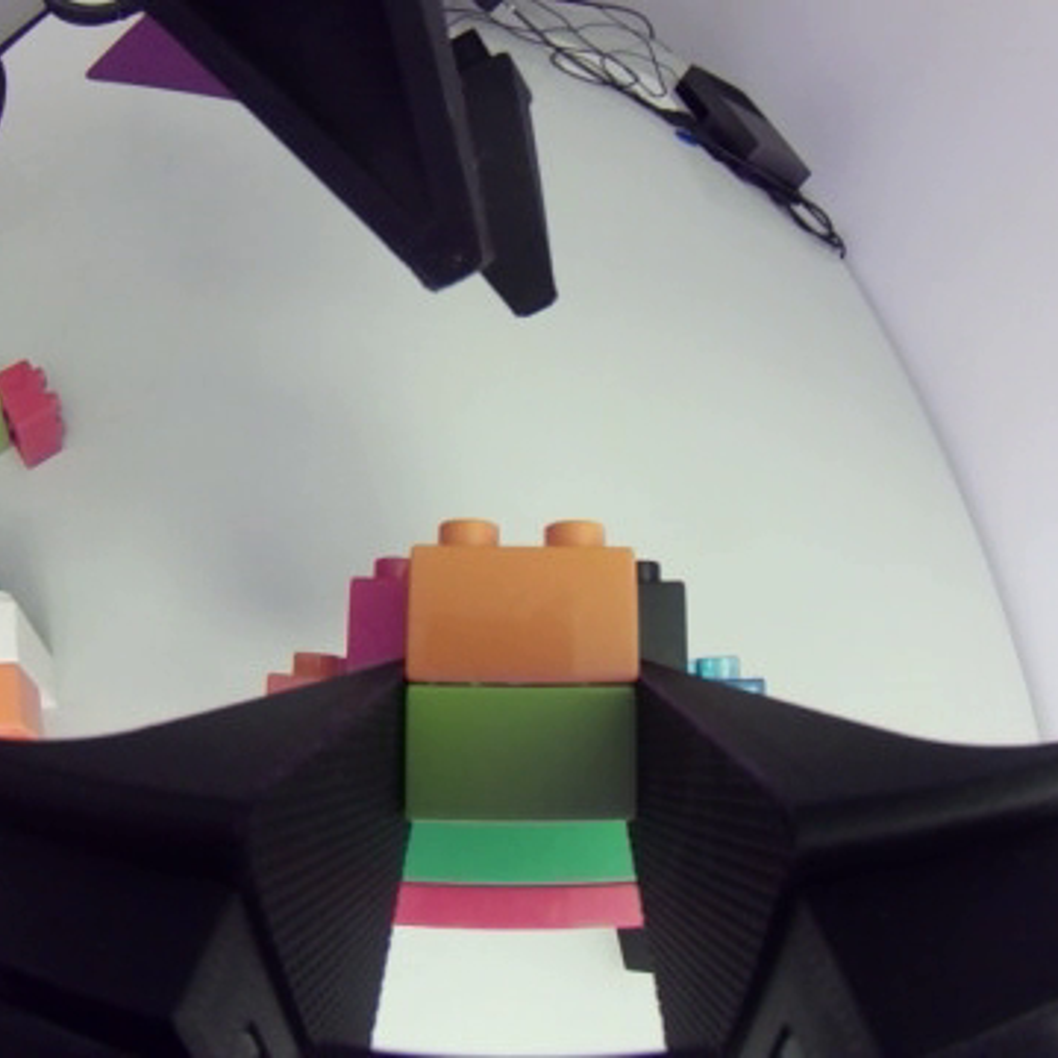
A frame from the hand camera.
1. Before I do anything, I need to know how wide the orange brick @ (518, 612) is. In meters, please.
~0.019 metres.
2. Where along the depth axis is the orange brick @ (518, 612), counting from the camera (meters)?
~0.092 metres.
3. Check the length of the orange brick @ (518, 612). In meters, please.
~0.032 metres.
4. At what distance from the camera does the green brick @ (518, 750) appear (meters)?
~0.088 metres.
